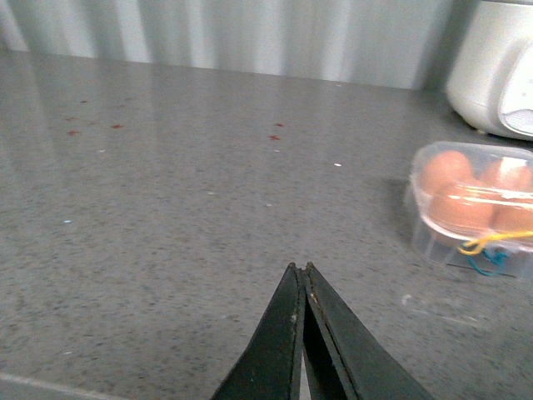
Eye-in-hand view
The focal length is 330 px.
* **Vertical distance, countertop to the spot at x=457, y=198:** 53 millimeters
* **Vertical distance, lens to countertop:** 177 millimeters
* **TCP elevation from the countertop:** 103 millimeters
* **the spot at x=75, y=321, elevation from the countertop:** 0 millimeters
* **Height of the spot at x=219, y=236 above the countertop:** 0 millimeters
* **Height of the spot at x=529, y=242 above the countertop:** 35 millimeters
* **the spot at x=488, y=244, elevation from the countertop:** 32 millimeters
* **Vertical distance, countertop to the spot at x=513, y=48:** 120 millimeters
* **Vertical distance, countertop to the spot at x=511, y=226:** 43 millimeters
